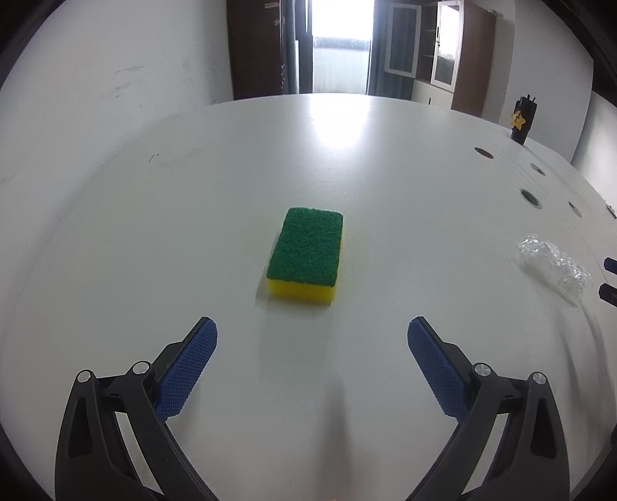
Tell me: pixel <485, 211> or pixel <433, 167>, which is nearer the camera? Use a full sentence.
Measured from the camera, the closer of pixel <485, 211> and pixel <433, 167> is pixel <485, 211>.
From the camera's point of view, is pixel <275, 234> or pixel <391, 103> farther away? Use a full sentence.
Between pixel <391, 103> and pixel <275, 234>, the one lying at greater depth is pixel <391, 103>.
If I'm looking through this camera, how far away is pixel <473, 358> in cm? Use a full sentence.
The camera is separated from pixel <473, 358> by 15.5 centimetres.
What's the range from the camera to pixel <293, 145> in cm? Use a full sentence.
From the lens, pixel <293, 145> is about 40.5 centimetres away.
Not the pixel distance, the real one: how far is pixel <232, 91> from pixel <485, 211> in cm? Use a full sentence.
The 3D distance between pixel <232, 91> and pixel <485, 211> comes to 224.2 centimetres.
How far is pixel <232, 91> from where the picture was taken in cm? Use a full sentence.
The distance between the lens and pixel <232, 91> is 170.2 centimetres.
